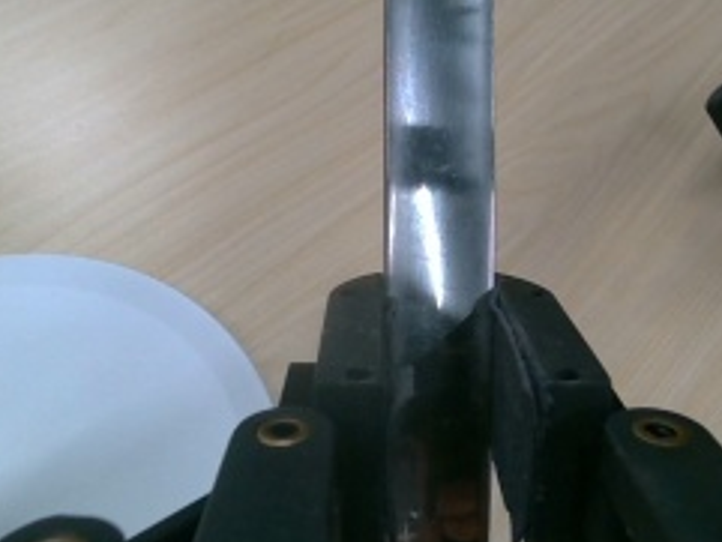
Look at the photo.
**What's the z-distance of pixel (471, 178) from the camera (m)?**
0.091

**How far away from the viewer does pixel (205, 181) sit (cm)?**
29.4

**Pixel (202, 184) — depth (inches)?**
11.5

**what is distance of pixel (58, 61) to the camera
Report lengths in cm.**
34.4

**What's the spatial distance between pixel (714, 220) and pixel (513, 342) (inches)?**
9.9

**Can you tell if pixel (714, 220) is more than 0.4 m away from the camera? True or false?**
False.

